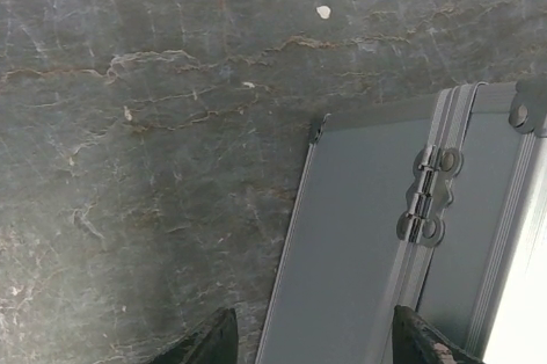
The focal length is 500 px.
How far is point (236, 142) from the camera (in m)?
0.250
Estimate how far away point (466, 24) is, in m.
0.288
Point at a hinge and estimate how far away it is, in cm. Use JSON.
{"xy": [439, 160], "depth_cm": 15.4}
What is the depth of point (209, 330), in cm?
12.0
